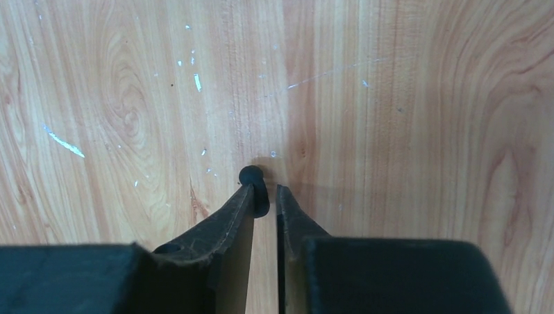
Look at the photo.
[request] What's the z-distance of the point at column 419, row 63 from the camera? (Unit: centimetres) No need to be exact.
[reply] Approx. 13 cm.
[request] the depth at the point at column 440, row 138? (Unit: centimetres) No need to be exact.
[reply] Approx. 13 cm.
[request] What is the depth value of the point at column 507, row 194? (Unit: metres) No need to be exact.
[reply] Approx. 0.14 m.
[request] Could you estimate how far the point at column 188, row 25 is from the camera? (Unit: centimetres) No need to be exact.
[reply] Approx. 15 cm.
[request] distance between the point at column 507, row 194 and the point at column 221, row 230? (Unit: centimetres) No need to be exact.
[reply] Approx. 13 cm.
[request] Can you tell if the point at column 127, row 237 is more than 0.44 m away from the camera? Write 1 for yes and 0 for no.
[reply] 0
